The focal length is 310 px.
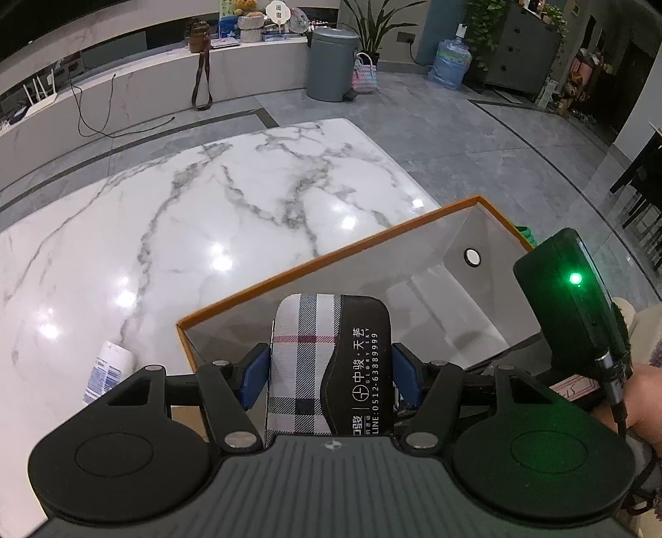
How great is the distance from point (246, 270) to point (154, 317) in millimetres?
117

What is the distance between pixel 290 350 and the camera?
0.136 meters

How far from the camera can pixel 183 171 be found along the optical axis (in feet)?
1.393

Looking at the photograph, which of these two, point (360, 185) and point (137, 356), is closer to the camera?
point (137, 356)

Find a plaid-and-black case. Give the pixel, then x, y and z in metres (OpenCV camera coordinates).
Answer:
(331, 364), at (0.000, 0.039, 0.131)

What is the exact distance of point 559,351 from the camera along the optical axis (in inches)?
4.14

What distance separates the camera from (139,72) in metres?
1.028

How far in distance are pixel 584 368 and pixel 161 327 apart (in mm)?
341

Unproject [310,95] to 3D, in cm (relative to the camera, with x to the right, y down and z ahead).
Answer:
(-11.9, -101.3, 152.3)

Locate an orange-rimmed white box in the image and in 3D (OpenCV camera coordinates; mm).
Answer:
(331,257), at (0, -13, 213)

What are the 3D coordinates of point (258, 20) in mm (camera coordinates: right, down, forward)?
(-391, -1360, 1193)

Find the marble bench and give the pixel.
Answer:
[232, 215]

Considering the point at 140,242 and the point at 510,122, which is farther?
the point at 510,122

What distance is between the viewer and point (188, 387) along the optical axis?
0.288 ft

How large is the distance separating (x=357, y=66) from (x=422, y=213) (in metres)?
1.533

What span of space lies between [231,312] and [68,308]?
26.6cm

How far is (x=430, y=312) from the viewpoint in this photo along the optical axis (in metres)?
0.331

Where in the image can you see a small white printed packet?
(109,366)

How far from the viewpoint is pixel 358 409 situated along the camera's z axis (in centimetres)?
12.1

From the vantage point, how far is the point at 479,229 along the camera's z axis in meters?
0.300

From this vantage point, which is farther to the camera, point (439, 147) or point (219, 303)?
point (439, 147)
